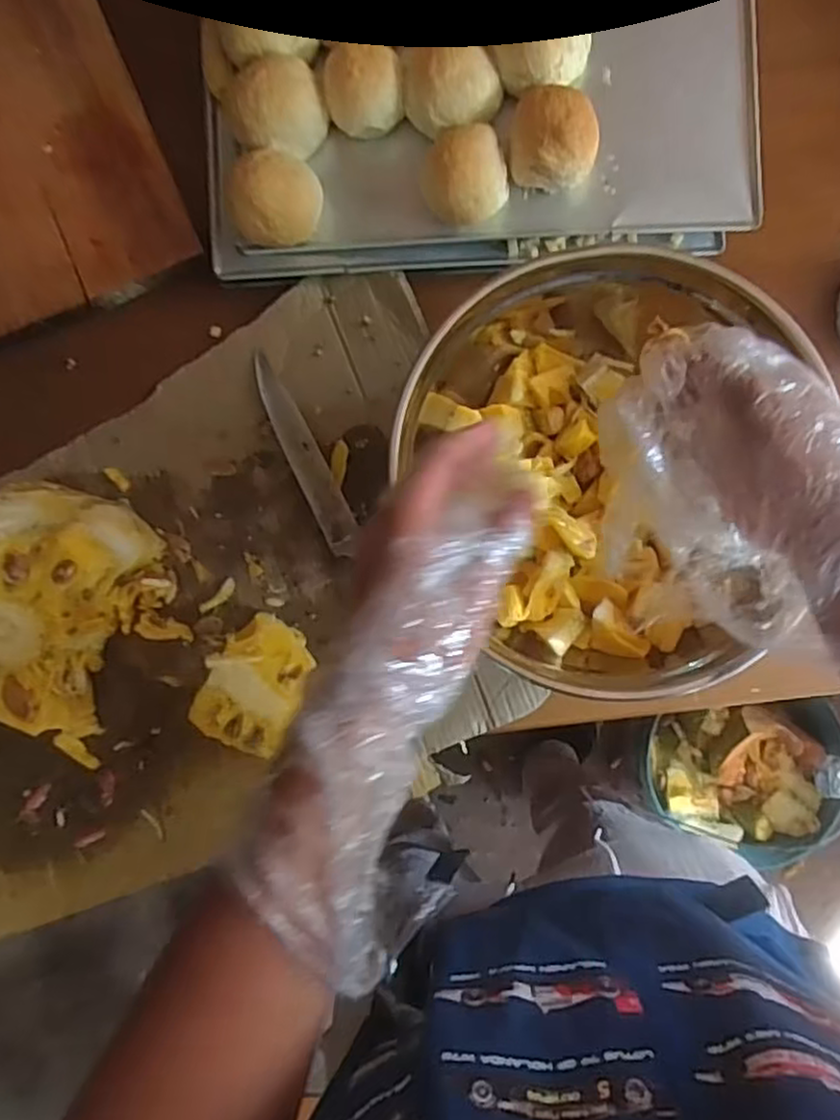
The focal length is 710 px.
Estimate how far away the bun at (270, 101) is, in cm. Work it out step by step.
Opposite edges: (223, 108), (325, 108)
Physical span ≈ 8.6 cm
Span in the image = 325 − 223 = 102 px
Depth = focal length × physical span ÷ span in the image = 710 × 8.6 ÷ 102 = 59.9 cm
